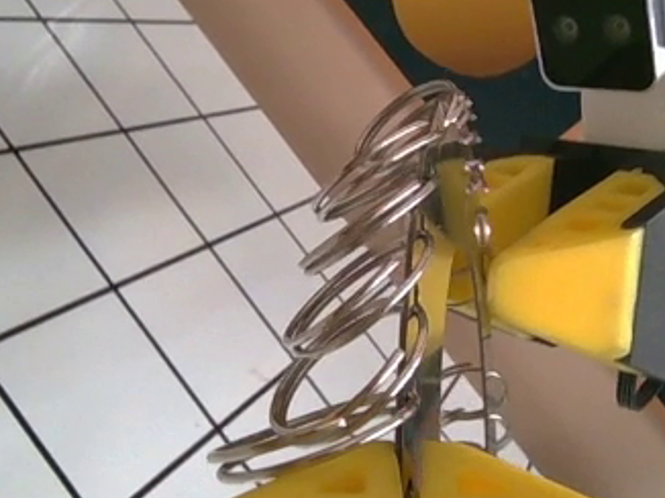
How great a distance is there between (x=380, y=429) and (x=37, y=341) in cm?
35.5

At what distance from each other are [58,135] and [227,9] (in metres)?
0.331

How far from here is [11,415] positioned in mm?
383

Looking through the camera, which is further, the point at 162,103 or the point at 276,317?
the point at 162,103

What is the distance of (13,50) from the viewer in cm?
53.3

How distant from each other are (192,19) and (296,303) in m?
0.314

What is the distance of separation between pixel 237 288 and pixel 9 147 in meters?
0.169

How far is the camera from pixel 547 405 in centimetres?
75.4

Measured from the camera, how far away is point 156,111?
612mm

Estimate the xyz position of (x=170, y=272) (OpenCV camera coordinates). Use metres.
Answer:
(-0.100, 0.014, 0.518)

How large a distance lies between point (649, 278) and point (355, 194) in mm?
108

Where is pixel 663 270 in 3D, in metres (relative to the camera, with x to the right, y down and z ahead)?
(0.085, 0.006, 0.201)

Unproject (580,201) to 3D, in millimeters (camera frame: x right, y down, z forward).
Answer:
(68, -13, 217)

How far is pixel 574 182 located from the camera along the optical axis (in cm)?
25.1

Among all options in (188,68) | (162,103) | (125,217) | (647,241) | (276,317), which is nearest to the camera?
(647,241)

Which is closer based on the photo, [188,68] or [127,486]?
[127,486]

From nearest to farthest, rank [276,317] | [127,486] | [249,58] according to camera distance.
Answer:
[127,486], [276,317], [249,58]

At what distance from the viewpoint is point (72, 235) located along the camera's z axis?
47.8 centimetres

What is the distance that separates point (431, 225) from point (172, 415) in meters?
0.359

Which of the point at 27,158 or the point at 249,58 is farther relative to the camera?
the point at 249,58

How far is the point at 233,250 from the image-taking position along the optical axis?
0.582 m

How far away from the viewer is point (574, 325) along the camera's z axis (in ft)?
0.640

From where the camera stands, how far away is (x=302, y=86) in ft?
2.573
